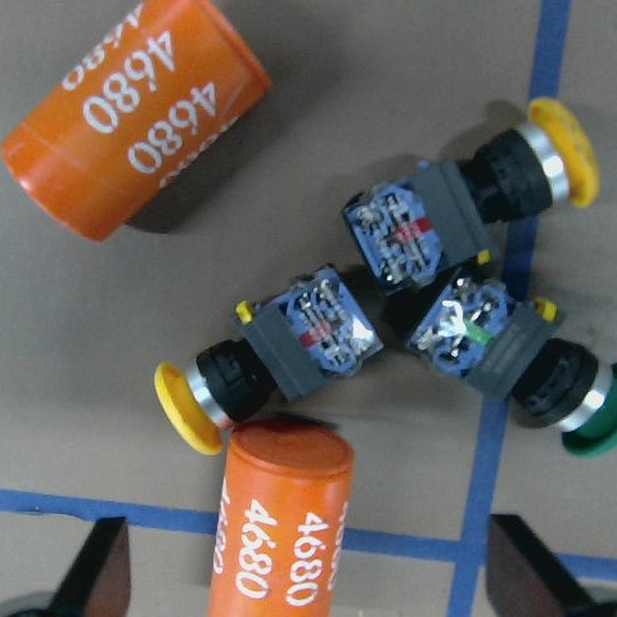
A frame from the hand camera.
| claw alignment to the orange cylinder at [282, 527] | left 1 cm; down 2 cm |
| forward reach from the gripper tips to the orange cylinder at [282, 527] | 3 cm |
